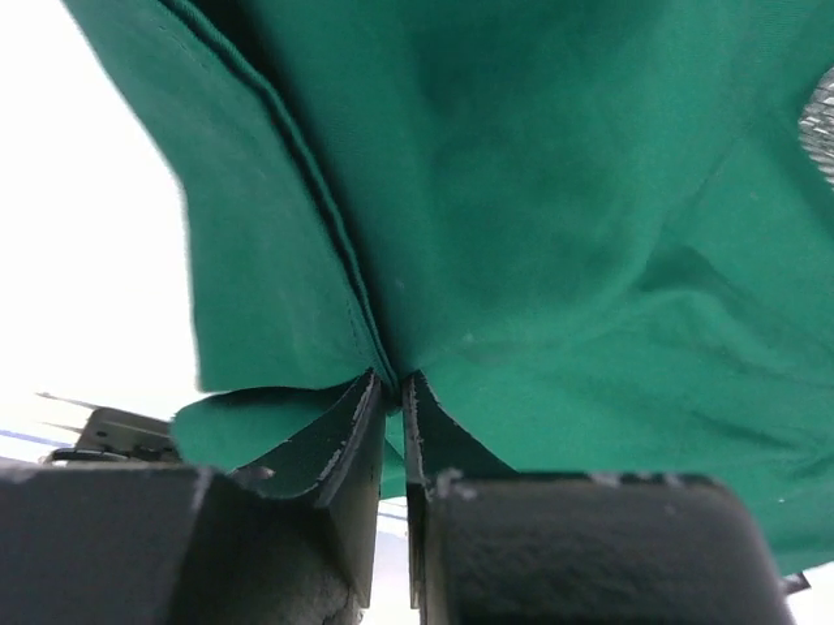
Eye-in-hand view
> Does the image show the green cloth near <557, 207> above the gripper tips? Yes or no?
yes
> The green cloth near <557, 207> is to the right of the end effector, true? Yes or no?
yes
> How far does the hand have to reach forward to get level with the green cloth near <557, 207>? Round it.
9 cm
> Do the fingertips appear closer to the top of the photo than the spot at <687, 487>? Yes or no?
yes
